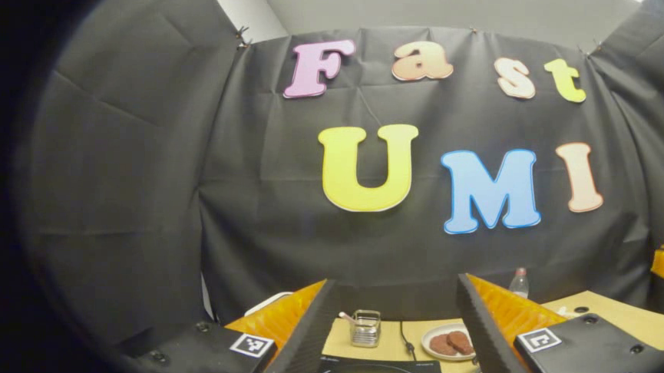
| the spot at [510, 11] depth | 49in. |
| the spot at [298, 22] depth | 82in. |
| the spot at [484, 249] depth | 26in. |
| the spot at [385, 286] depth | 29in. |
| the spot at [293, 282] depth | 32in. |
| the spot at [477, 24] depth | 62in. |
